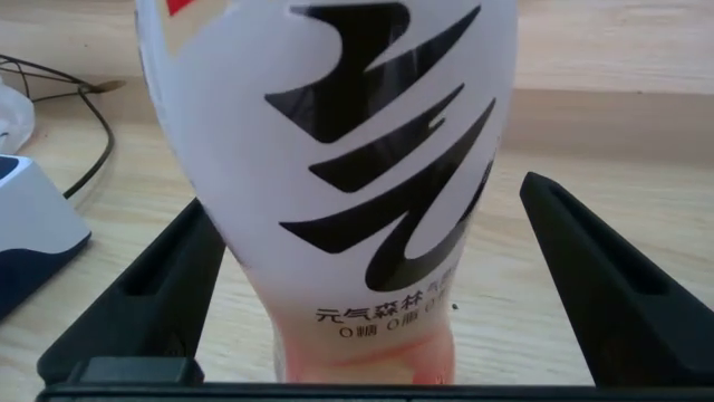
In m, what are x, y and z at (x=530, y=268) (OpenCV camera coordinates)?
(0.101, 0.039, 0.210)

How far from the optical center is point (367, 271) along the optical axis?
0.222 feet

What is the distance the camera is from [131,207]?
0.958ft

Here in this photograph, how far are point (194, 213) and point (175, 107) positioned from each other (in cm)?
5.5

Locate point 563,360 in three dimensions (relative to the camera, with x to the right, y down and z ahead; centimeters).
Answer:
(9.8, 7.4, 17.0)

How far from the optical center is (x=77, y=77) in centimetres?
57.1

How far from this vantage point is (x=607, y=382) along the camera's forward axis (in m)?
0.08

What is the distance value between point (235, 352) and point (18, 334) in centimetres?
13.1

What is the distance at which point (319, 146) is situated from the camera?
5.1 centimetres

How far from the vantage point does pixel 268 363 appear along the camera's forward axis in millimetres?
181

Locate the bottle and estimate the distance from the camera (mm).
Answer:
(347, 191), 56 mm

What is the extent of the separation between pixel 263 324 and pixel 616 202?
23.9cm

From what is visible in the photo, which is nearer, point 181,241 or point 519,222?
point 181,241

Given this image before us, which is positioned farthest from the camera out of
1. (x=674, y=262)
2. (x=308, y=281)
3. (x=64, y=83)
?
(x=64, y=83)

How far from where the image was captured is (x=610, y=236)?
0.291 feet

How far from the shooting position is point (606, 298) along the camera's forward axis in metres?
0.08

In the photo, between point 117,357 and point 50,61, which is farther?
point 50,61

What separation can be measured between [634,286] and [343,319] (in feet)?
0.21
